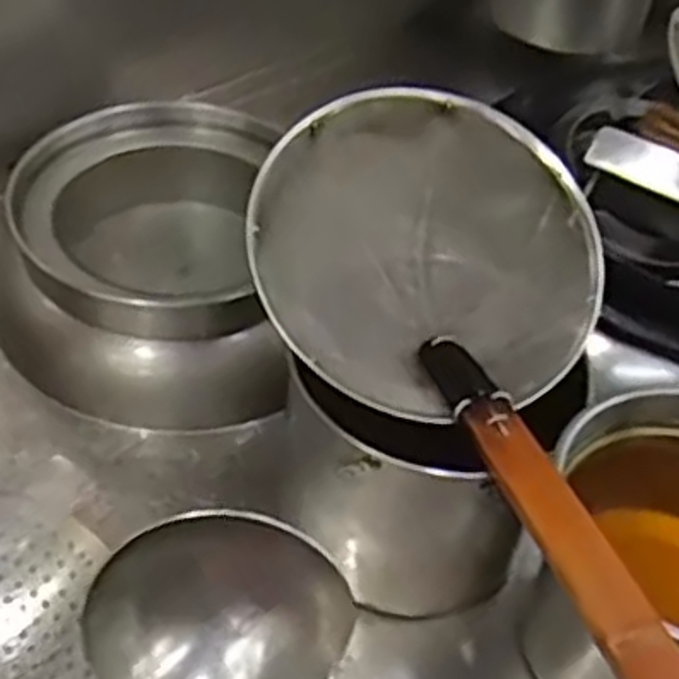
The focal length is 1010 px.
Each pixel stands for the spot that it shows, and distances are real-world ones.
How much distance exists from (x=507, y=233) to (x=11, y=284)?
1.667 feet

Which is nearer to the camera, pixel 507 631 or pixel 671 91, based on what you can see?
pixel 507 631

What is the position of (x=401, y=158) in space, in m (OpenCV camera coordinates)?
(0.055, -0.161, 0.905)

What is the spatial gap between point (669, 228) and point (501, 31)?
0.66 meters

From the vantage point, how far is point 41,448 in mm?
967

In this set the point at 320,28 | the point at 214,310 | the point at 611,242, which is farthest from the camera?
the point at 320,28

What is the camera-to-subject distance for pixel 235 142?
1.12m

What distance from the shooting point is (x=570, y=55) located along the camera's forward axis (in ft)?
5.13

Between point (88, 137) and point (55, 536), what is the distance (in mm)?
452

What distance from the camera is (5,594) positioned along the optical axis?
81.2cm

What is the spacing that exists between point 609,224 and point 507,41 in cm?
61.0

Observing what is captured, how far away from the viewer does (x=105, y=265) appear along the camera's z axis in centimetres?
113.5

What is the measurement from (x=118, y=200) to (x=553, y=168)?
1.596ft

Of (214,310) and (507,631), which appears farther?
(214,310)

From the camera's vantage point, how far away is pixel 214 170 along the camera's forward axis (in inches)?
44.41

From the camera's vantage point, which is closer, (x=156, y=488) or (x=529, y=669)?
(x=529, y=669)

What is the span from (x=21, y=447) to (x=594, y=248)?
56.3cm

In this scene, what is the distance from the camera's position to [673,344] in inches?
39.49

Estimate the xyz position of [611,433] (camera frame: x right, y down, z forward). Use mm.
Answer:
(211, 73, 784)

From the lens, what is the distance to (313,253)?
0.85 meters

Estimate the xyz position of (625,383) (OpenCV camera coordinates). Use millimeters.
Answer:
(292, 46, 1035)

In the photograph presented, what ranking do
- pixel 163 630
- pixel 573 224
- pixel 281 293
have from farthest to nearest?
pixel 573 224
pixel 281 293
pixel 163 630

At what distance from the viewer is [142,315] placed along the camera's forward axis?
1.03 metres
